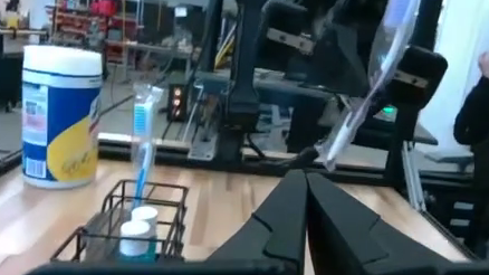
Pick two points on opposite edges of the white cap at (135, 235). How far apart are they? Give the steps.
Real size ~ 2.8 cm
Edge pixels: (134, 254), (136, 221)
Size in the image = sqrt((136 - 134)**2 + (254 - 221)**2) = 33 px
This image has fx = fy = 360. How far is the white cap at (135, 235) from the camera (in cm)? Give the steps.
Depth = focal length * real size / size in the image = 360 * 2.8 / 33 = 30.5 cm
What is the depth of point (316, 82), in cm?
34.0
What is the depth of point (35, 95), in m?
0.559
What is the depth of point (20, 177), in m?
0.618
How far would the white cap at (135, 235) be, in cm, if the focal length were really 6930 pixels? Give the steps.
Depth = focal length * real size / size in the image = 6930 * 2.8 / 33 = 588.0 cm
